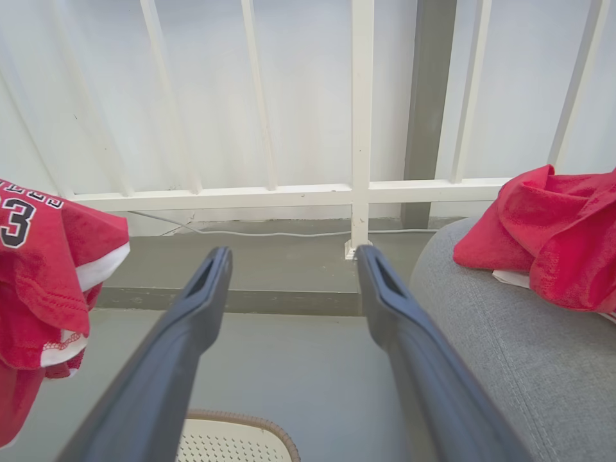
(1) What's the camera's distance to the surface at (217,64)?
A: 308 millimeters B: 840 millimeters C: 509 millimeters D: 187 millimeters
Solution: B: 840 millimeters
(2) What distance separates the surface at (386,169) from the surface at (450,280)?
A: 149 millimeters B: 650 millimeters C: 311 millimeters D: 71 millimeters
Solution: B: 650 millimeters
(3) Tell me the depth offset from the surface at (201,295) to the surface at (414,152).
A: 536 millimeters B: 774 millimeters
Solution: B: 774 millimeters
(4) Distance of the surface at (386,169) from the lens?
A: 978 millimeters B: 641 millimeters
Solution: A: 978 millimeters
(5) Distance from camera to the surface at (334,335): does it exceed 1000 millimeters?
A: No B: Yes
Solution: A: No
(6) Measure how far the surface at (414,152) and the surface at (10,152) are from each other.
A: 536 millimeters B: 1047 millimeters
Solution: B: 1047 millimeters
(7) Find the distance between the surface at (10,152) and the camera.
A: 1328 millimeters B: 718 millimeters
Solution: B: 718 millimeters
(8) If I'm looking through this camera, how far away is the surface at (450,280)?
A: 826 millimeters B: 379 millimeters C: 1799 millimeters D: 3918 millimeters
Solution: B: 379 millimeters
